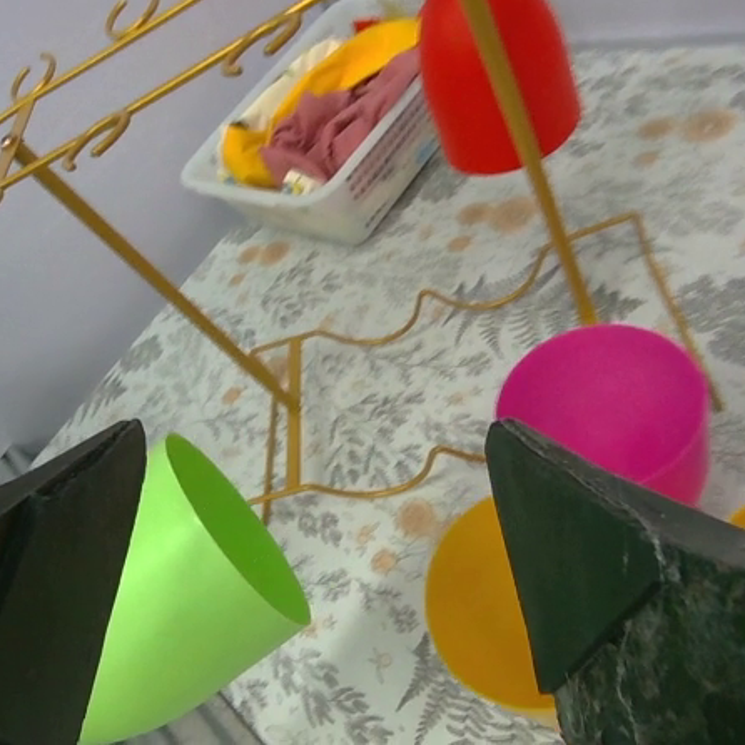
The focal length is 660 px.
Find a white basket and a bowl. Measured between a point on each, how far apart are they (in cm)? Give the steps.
White basket: pixel (341, 211), depth ≈ 63.0 cm
Bowl: pixel (612, 393), depth ≈ 31.9 cm
Difference in the image plane ≈ 19.8 cm
Depth difference = 63.0 - 31.9 = 31.1 cm
Total distance = √(difference in the image plane² + depth difference²) = √(19.8² + 31.1²) = 36.9 cm
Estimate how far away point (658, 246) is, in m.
0.504
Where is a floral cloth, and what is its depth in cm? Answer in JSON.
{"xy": [720, 142], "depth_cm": 53.3}
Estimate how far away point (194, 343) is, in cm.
73.4
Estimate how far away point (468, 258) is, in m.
0.599
